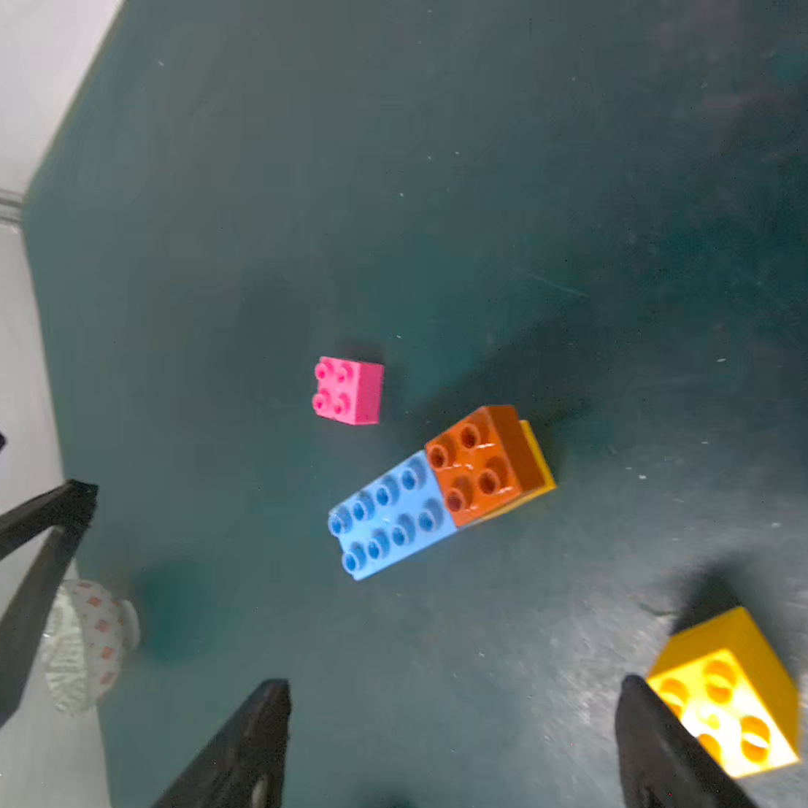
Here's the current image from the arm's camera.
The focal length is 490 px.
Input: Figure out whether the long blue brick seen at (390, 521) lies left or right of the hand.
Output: Left.
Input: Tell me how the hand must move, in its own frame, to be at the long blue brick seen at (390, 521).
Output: Left 2.0 cm, then down 3.3 cm, then forward 10.2 cm.
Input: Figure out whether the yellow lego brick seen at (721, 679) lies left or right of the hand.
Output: Right.
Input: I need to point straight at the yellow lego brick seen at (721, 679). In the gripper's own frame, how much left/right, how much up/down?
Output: Right 8.5 cm, then down 4.2 cm.
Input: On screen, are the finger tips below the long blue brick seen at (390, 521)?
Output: Yes.
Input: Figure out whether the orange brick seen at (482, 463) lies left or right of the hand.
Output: Right.
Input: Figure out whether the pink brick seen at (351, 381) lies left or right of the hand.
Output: Left.
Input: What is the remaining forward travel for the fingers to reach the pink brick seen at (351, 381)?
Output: About 18.9 cm.
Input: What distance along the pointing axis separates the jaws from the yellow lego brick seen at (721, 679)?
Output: About 4.0 cm.
